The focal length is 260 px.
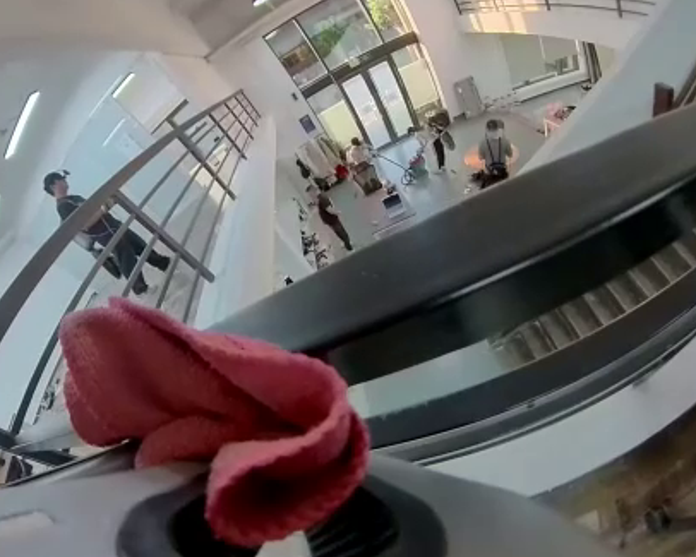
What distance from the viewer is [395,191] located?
4450mm

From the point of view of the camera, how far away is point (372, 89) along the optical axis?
19.903 ft

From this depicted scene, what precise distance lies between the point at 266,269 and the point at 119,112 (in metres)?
3.740

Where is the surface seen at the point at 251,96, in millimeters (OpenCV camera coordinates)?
(-2069, -4428, 5277)

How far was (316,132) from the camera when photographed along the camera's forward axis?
6.239 m

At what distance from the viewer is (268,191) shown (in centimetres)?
272.6

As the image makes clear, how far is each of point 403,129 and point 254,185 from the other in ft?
19.927

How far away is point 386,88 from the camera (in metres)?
6.122

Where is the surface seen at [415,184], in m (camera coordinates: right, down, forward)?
(1.508, -2.053, 5.649)

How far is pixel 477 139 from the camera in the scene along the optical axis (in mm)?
5822

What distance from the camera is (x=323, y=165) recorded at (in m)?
6.561

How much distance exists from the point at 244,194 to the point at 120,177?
1348 millimetres

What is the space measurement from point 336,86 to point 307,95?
2.485 ft

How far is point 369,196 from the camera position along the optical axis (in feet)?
16.020

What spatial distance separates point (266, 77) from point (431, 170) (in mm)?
4306

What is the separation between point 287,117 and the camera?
19.080ft

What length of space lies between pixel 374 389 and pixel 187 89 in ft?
16.541

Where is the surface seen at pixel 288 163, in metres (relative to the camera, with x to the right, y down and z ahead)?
(-1.452, -3.065, 6.465)
